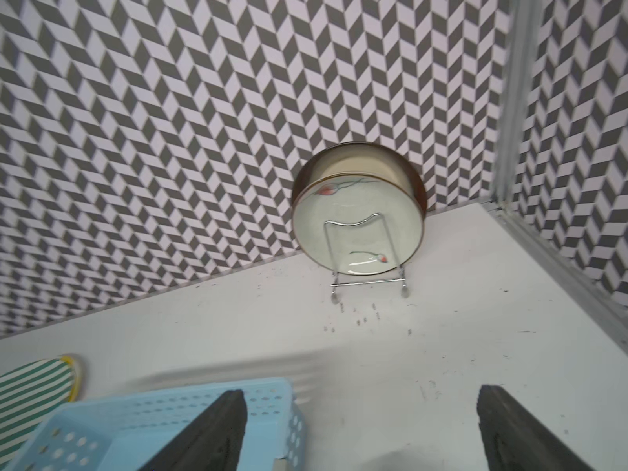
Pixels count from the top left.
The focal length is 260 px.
the light blue basket seen at (193, 391)/the pale ceramic plate seen at (357, 231) closer to camera ... the light blue basket
depth to the point at (282, 174) ... 0.486 meters
the point at (283, 135) vs the point at (314, 371) closest ... the point at (314, 371)
greater camera distance (the point at (329, 338), the point at (157, 351)) ... the point at (157, 351)
the point at (356, 413) distance from viewpoint ... 0.297 meters
